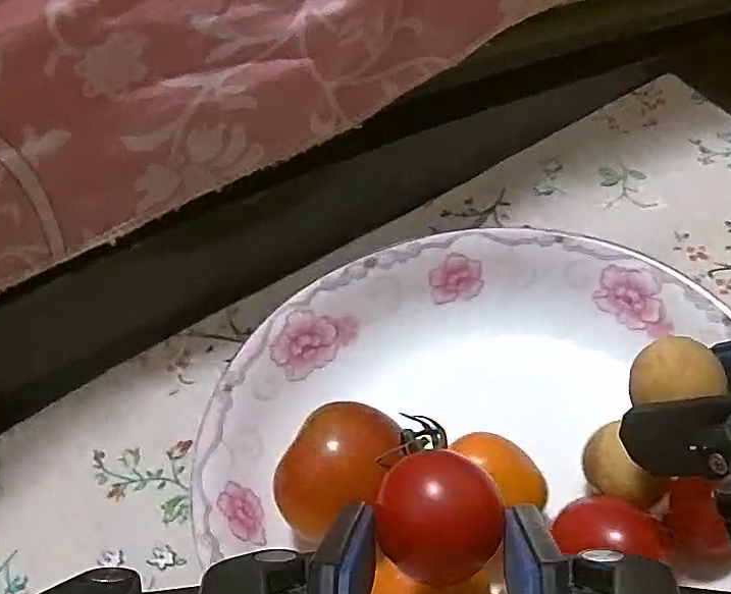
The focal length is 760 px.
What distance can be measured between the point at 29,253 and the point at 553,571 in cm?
20.1

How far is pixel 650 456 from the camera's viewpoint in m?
0.16

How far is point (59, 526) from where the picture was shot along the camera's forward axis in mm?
234

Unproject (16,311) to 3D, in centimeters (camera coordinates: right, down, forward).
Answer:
(-12.1, 0.3, 24.5)

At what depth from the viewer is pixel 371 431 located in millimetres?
198

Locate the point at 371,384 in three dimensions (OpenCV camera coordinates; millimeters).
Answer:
(2, 29, 250)

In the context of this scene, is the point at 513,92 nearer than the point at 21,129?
No

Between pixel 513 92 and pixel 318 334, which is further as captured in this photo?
pixel 513 92

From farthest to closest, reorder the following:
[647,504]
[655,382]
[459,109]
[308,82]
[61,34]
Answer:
[459,109], [308,82], [61,34], [647,504], [655,382]

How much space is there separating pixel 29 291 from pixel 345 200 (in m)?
0.12

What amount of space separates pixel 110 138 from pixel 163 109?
20mm

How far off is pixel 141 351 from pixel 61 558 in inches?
3.43

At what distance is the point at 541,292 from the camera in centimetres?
25.6

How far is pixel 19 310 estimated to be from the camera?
0.806ft

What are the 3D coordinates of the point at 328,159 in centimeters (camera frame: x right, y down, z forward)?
(-1.4, -5.1, 27.9)

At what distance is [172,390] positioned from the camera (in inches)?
10.57

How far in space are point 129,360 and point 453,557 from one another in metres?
0.17

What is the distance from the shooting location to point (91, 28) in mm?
223

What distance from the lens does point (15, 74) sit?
21.7 centimetres

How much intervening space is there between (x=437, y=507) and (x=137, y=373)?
0.17 meters

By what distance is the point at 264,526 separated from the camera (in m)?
0.21

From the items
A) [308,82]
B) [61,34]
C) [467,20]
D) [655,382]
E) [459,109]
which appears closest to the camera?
[655,382]

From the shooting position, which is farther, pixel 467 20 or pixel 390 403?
pixel 467 20
